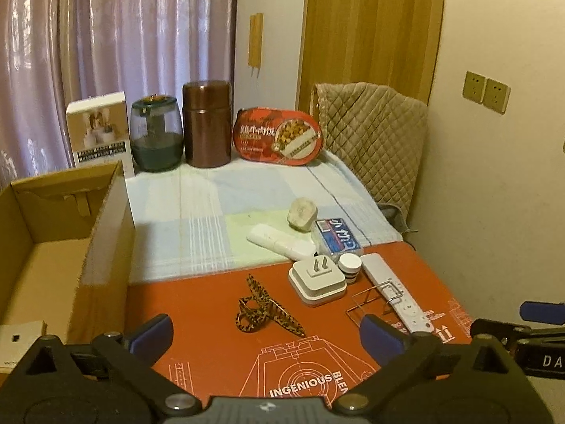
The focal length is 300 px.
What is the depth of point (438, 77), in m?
0.748
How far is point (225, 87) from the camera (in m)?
0.562
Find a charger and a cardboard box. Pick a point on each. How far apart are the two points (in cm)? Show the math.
Charger: pixel (317, 278), depth ≈ 36.2 cm
Cardboard box: pixel (47, 253), depth ≈ 38.9 cm
Gap in the image plane ≈ 42.7 cm
Depth gap = 38.9 - 36.2 = 2.7 cm
Total distance = √(gap in the image plane² + depth gap²) = √(42.7² + 2.7²) = 42.8 cm
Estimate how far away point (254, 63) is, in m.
0.937
